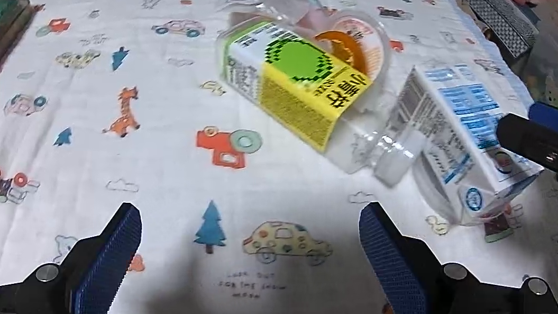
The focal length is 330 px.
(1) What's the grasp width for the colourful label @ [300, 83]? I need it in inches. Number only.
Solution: 2.3
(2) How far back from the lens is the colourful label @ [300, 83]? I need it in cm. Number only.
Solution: 20.5
